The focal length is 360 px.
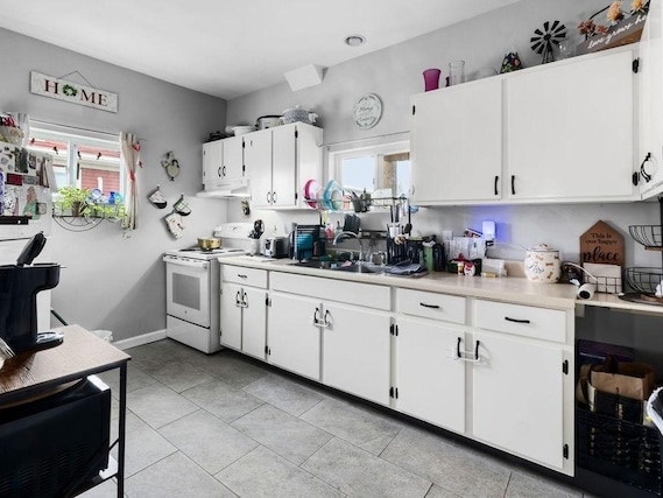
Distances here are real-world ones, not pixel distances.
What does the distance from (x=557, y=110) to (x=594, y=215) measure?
0.67 meters

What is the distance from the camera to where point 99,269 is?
3.45 metres

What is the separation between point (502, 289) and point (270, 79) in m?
3.09

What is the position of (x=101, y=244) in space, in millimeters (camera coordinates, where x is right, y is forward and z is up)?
(-2151, 3462, 43)

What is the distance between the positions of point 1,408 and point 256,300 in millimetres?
2010

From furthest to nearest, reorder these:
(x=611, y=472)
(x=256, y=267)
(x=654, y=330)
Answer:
(x=256, y=267), (x=654, y=330), (x=611, y=472)

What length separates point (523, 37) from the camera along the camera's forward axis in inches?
92.0

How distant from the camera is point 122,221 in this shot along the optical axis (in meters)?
3.54

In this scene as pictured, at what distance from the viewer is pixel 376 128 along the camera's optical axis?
3.02 metres

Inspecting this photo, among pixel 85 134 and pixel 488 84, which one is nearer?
pixel 488 84

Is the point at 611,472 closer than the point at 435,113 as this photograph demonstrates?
Yes

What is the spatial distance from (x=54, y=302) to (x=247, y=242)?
180cm

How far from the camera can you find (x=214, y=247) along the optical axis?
408 centimetres

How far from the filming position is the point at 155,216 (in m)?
3.81

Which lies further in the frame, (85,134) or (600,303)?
(85,134)

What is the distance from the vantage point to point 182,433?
86.7 inches

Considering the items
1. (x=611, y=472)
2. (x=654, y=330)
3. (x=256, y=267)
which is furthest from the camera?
(x=256, y=267)

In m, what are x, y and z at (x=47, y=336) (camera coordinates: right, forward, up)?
(-1.06, 1.38, -0.33)

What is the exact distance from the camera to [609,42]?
5.94 feet

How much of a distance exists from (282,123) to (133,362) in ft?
8.46

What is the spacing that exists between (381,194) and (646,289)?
180 centimetres

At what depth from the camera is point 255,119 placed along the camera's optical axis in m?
4.04

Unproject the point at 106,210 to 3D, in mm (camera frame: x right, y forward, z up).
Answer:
(-2059, 3383, 353)
